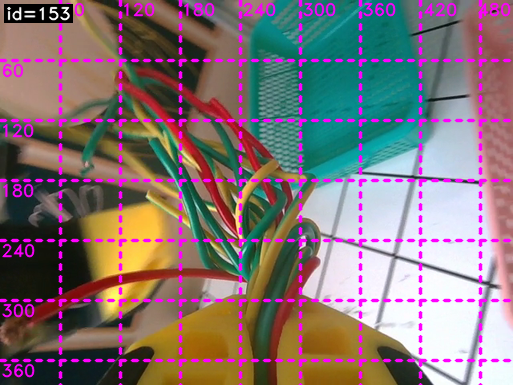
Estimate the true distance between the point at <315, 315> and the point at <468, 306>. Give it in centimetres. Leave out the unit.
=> 32.1
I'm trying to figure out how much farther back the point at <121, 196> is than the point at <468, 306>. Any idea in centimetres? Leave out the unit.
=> 34.9
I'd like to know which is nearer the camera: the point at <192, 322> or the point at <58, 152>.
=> point at <192, 322>
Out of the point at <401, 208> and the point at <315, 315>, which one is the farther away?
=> point at <401, 208>
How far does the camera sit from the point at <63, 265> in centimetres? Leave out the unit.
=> 17.5
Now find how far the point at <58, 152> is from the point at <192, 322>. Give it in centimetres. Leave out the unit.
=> 63.6
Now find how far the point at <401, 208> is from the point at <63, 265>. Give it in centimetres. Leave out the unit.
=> 36.1
